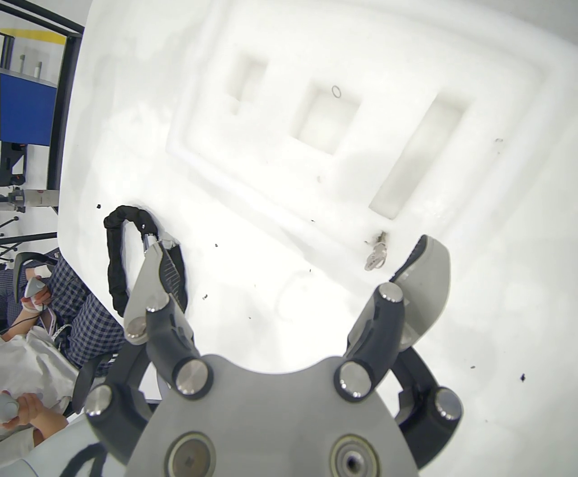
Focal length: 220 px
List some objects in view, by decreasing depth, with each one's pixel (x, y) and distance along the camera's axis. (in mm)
1. black chair: [85, 380]; 558 mm
2. white foam tray: [348, 133]; 177 mm

